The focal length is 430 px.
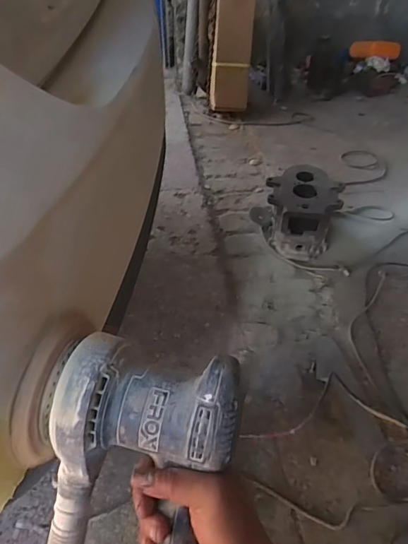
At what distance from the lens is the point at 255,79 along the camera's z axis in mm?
2425

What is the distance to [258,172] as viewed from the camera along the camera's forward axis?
176.6 cm

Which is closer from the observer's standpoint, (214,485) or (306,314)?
(214,485)

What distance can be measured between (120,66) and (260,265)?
34.12 inches

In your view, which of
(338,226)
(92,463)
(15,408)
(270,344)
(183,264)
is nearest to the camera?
(15,408)

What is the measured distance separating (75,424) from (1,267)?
0.462 ft

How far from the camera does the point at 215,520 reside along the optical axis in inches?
13.80

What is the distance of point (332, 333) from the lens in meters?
1.156

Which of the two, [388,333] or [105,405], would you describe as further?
[388,333]

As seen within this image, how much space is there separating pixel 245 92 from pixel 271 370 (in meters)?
1.431

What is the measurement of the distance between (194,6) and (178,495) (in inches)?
92.08

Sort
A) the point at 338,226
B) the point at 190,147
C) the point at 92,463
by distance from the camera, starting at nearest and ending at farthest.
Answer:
the point at 92,463
the point at 338,226
the point at 190,147

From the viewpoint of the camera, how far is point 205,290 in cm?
126.3

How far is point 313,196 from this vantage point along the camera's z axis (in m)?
1.327

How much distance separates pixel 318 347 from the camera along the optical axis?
1123 millimetres

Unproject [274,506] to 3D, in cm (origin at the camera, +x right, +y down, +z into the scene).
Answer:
(13.8, 45.6, 83.5)

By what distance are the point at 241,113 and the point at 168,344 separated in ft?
4.656

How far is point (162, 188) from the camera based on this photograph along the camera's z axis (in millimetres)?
1655

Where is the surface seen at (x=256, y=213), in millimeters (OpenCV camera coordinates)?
(190, -211, 1553)

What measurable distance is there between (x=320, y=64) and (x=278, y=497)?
87.22 inches

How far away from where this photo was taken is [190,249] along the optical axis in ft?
4.600

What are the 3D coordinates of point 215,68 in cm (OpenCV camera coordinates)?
(5.5, -95.9, 202.8)

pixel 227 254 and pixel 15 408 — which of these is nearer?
pixel 15 408
